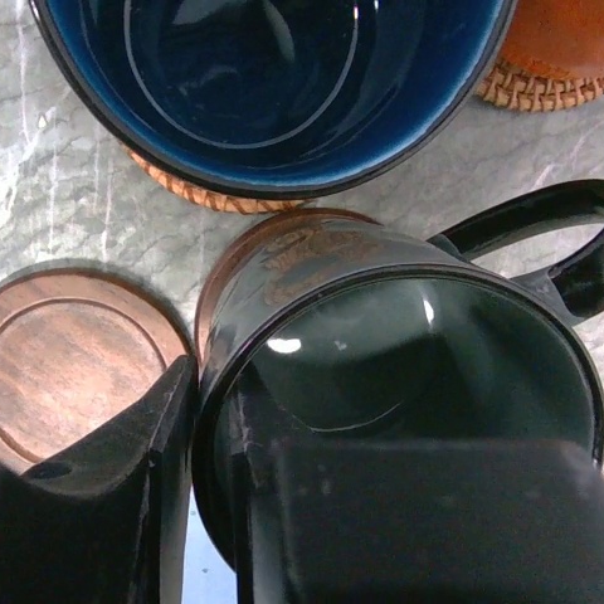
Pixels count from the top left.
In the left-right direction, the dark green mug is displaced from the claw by 5.6 cm to the right.
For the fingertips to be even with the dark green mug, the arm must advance 1.5 cm.
